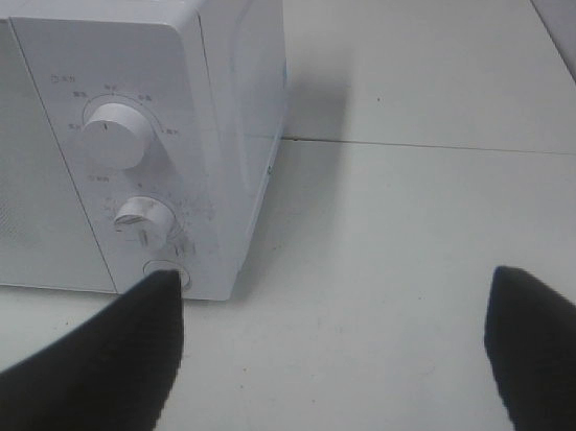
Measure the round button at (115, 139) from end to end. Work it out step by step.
Physical size ≈ 3.9 cm
Edge pixels: (100, 162), (135, 109)
Apparent size = √((135 − 100)² + (162 − 109)²) = 64 px
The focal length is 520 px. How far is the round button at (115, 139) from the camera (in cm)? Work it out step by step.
Distance = focal length × physical size ÷ apparent size = 520 × 3.9 ÷ 64 = 31.7 cm
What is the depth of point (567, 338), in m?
0.087
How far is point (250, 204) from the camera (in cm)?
46.6
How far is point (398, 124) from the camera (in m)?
0.648
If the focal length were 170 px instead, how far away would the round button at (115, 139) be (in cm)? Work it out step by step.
Distance = focal length × physical size ÷ apparent size = 170 × 3.9 ÷ 64 = 10.4 cm
